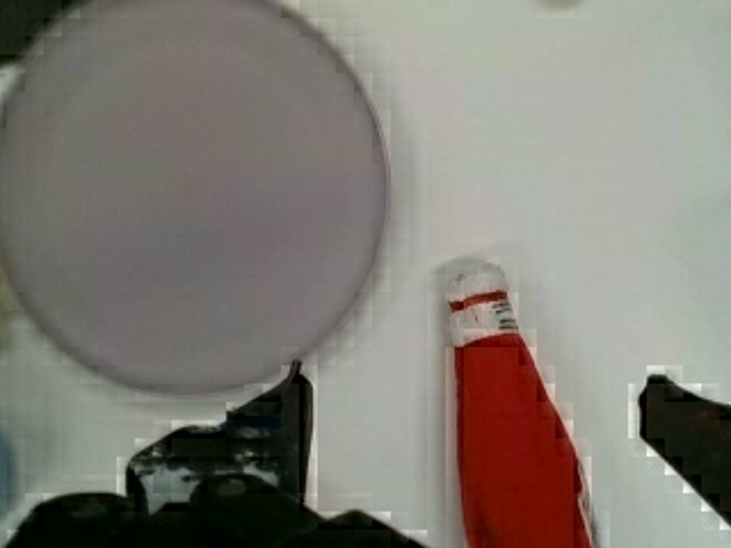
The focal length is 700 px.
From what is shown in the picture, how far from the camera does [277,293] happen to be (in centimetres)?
40.2

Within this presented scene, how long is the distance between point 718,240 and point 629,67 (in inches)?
4.63

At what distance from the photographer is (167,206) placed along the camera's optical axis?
1.283 feet

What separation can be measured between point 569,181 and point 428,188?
84 millimetres

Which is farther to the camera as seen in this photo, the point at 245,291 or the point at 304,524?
the point at 245,291

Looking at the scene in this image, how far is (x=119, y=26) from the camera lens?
1.234ft

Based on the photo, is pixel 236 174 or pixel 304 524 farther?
pixel 236 174

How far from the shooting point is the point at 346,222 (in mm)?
406

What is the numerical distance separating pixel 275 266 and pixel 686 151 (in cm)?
25.1

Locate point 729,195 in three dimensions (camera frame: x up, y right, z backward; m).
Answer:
(0.047, 0.216, -0.429)

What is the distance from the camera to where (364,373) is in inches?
16.47

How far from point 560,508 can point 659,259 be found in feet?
0.518

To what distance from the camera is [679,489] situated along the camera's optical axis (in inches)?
17.45

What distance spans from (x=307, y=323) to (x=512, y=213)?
5.35 inches

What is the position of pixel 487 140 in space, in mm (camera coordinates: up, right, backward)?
(77, 70, -408)

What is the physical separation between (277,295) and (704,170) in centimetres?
26.2

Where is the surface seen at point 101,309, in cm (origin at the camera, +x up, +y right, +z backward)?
(-2.0, -14.8, -39.1)

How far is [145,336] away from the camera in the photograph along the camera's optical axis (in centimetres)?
39.4

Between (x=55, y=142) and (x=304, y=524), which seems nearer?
(x=304, y=524)

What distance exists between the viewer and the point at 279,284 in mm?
402

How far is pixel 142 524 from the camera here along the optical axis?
0.098m
